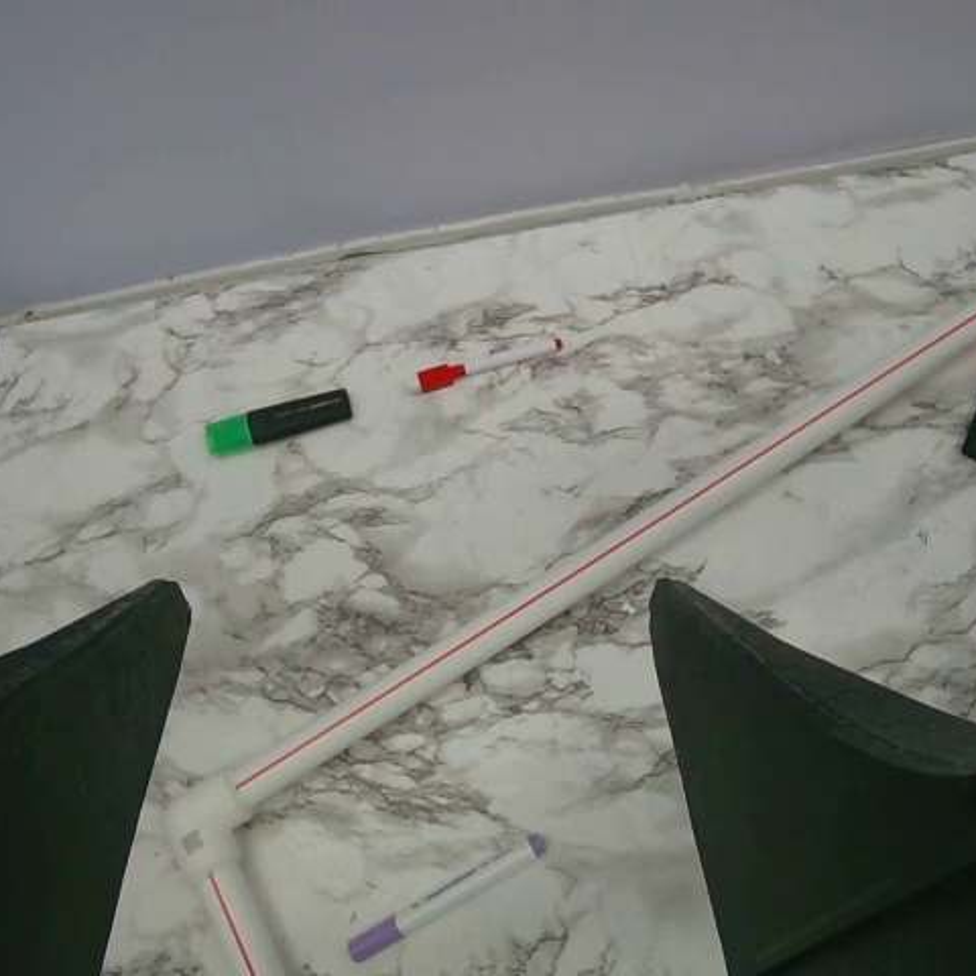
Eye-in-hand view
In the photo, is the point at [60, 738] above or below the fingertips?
Below
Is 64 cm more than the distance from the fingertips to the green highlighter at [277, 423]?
Yes
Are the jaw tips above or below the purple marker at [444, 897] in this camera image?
Above
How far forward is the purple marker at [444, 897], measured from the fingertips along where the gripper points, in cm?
Approximately 3 cm
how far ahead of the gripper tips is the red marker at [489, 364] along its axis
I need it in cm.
Approximately 36 cm
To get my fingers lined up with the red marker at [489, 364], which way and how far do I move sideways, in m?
Right: 0.03 m
